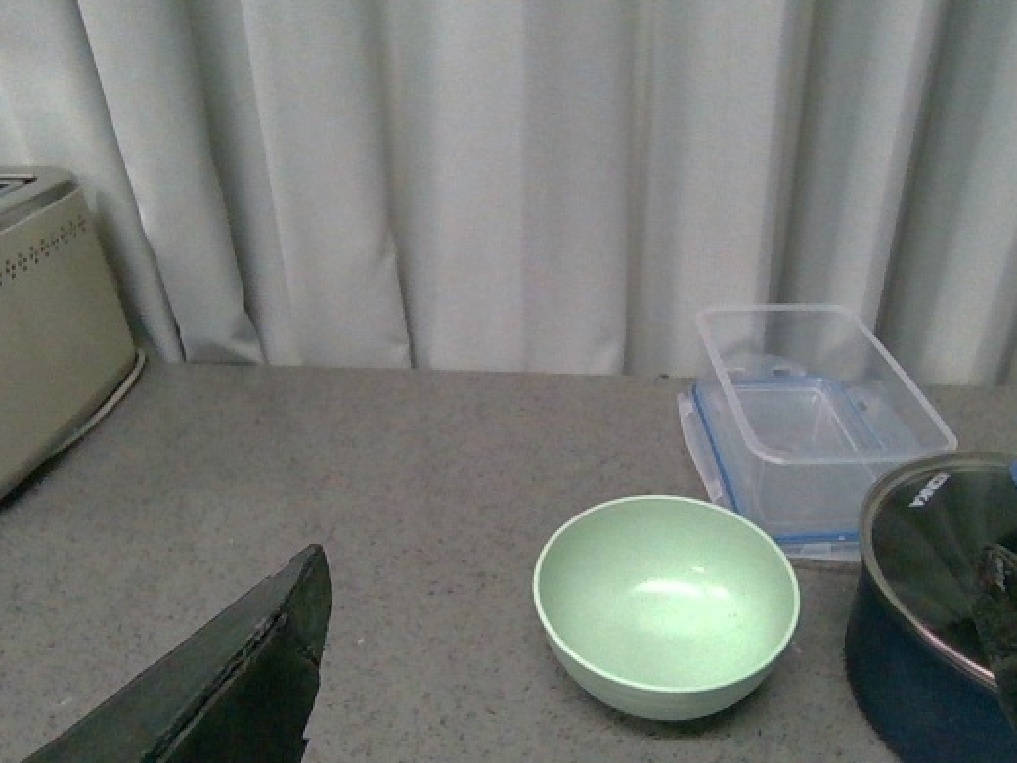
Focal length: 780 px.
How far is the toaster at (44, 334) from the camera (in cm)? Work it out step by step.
Actual span ≈ 22.0 cm
Edges: (44, 169), (44, 460)
Span in pixels = 460 − 169 = 291 px
Depth = focal length × actual span ÷ span in pixels = 780 × 22.0 ÷ 291 = 59.0 cm
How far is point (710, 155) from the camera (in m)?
0.592
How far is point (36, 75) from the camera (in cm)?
56.8
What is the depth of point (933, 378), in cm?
68.9
